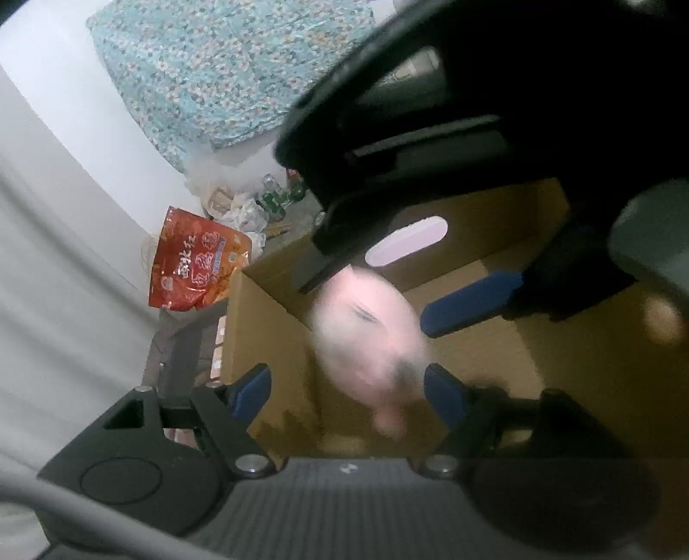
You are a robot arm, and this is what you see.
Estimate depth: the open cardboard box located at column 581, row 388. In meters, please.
0.187 m

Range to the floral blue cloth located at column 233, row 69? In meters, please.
1.185 m

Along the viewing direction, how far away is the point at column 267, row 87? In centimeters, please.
129.6 cm

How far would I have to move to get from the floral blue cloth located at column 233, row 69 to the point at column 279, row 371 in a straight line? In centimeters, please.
153.6 cm

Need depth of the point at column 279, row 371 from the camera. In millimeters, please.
280 mm

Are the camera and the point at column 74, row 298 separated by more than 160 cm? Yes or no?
no

